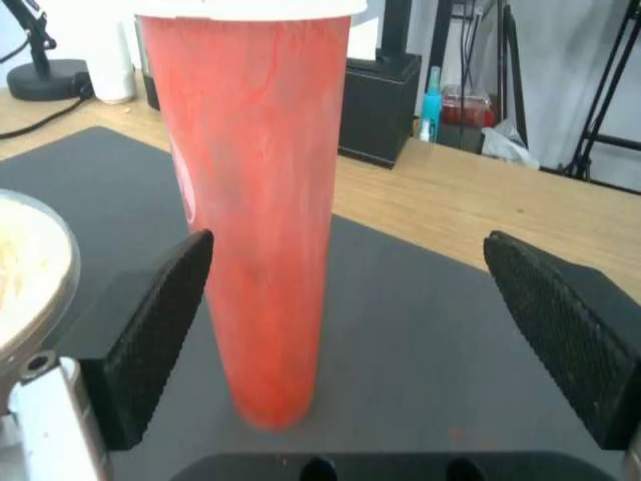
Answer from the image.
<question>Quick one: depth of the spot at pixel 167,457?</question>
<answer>18.3 centimeters</answer>
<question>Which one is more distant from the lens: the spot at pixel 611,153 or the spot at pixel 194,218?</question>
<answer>The spot at pixel 611,153</answer>
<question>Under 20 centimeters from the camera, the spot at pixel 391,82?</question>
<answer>No</answer>
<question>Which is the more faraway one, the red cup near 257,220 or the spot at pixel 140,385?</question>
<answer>The red cup near 257,220</answer>
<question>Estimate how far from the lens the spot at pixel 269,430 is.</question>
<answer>19.6 centimeters</answer>
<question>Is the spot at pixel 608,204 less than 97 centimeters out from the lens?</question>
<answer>Yes</answer>
